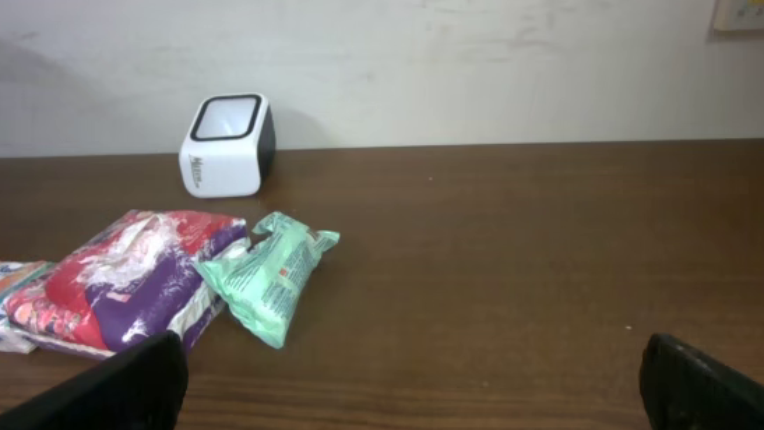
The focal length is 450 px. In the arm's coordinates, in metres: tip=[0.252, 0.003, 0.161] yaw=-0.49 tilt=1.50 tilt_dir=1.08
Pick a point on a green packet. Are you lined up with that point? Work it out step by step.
Green packet: pixel (259, 281)
Going straight down, the gripper lands: below the picture
Error right in the picture: about -0.118 m
Error up in the picture: about 0.192 m
Picture right, in the arm's axes = (cos(yaw), sin(yaw)) = (cos(-0.49), sin(-0.49)) = (0.882, -0.471)
Picture up, in the arm's axes = (-sin(yaw), cos(yaw)) = (0.471, 0.882)
Move = error right * picture right + error up * picture up = -0.118 * (0.882, -0.471) + 0.192 * (0.471, 0.882) = (-0.014, 0.225) m
Target = tip + move = (0.252, 0.003) + (-0.014, 0.225) = (0.238, 0.228) m
Length of the move = sqrt((-0.014)^2 + 0.225^2) = 0.225 m
Lined up (within 0.02 m)? 0.225 >= 0.02, so no
